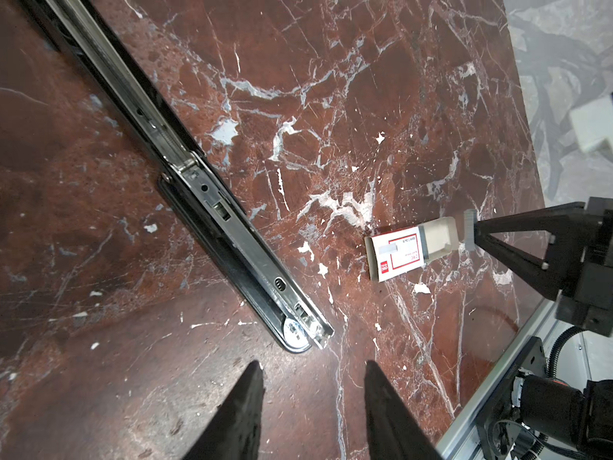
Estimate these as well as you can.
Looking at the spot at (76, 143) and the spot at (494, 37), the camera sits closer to the spot at (76, 143).
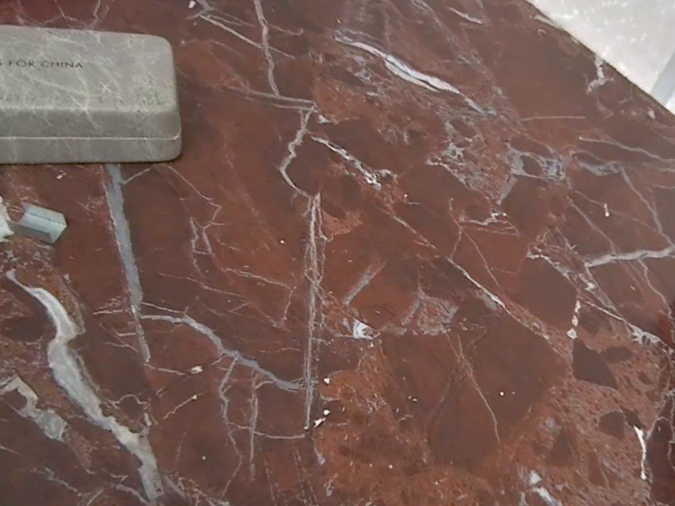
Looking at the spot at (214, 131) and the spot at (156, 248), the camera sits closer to the spot at (156, 248).
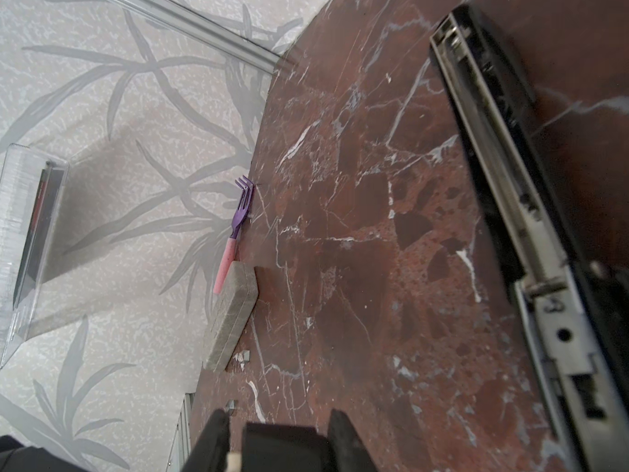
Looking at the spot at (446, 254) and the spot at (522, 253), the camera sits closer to the spot at (522, 253).
